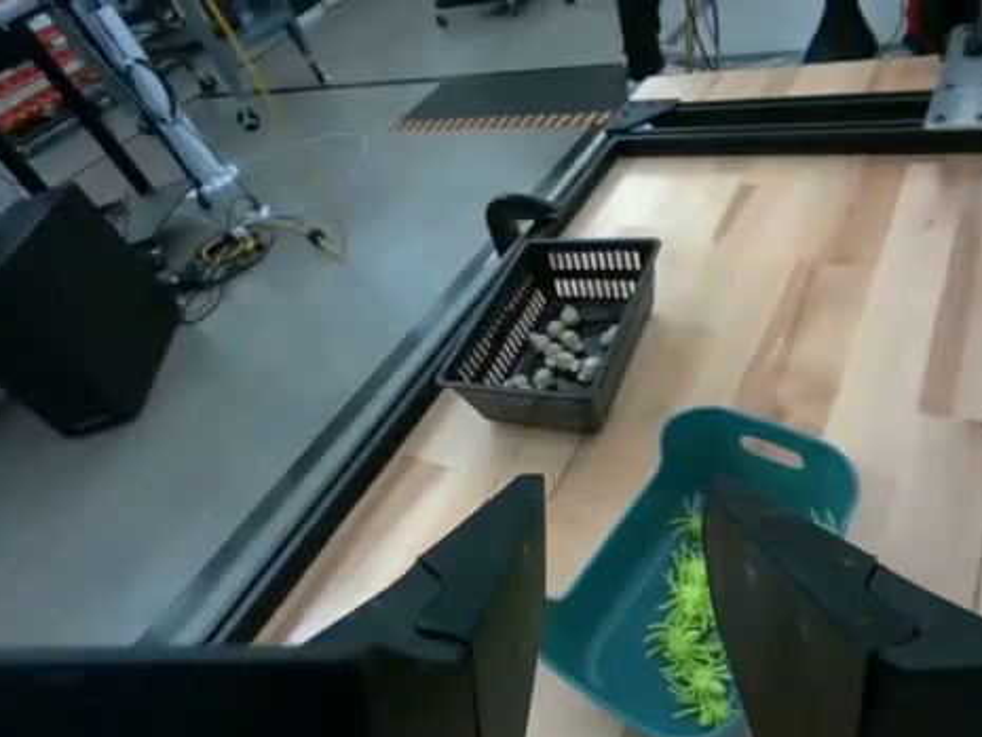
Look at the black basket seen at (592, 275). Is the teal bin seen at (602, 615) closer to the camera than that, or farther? Closer.
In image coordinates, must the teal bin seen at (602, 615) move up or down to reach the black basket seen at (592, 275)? Up.
